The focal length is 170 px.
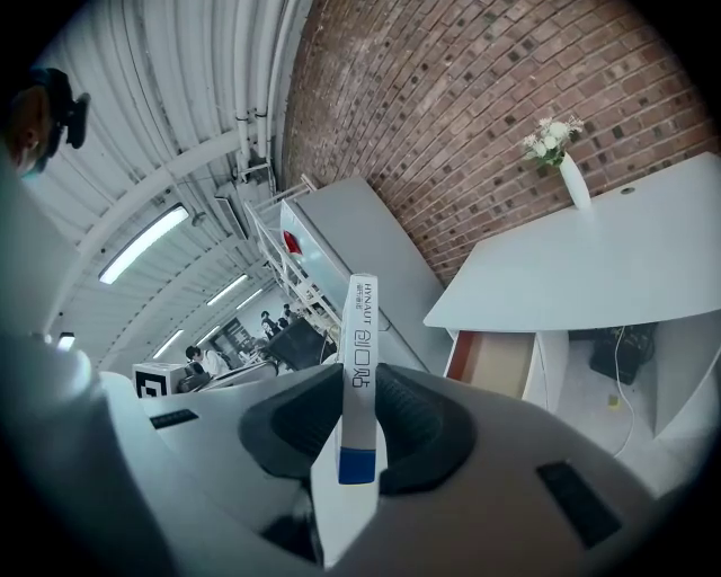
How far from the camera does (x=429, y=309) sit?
1041 mm

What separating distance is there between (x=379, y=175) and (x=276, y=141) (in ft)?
4.839

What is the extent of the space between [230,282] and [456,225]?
5.105 meters

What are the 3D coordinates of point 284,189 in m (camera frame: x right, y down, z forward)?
(-1.074, -1.346, 2.112)

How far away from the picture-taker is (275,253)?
7.098ft

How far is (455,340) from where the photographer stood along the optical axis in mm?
582

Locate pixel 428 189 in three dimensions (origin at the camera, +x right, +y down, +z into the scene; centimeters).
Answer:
(38.0, -53.0, 84.0)

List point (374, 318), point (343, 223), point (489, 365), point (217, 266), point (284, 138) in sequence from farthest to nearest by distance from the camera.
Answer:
1. point (217, 266)
2. point (284, 138)
3. point (343, 223)
4. point (489, 365)
5. point (374, 318)

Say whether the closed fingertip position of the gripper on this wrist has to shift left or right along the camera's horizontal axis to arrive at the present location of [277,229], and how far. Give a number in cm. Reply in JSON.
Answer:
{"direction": "left", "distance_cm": 68.5}

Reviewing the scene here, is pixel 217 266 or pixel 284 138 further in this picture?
pixel 217 266

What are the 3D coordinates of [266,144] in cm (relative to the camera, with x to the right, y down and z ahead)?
(-92.8, -138.6, 127.3)

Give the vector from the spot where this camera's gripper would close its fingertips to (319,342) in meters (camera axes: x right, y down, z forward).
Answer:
(-0.422, 0.545, 1.599)

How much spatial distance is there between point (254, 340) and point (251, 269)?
1981mm

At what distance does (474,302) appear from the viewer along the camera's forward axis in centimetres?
47.7

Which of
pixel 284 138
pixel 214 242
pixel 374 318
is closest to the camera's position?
pixel 374 318

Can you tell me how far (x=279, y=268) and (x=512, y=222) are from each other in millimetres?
2401

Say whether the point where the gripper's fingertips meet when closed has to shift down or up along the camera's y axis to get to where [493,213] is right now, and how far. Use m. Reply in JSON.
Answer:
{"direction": "up", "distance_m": 0.399}

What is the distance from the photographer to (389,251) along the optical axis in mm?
984

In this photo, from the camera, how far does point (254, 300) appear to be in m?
4.314

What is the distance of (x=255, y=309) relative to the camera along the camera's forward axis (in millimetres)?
4295

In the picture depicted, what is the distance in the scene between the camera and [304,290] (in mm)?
1859

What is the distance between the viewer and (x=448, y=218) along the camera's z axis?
864mm

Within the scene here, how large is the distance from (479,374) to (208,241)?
12.690ft

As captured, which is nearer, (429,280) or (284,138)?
(429,280)

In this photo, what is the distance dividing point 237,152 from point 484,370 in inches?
102.13

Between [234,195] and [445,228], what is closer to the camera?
[445,228]

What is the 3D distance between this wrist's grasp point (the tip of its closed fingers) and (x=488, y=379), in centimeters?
65.4
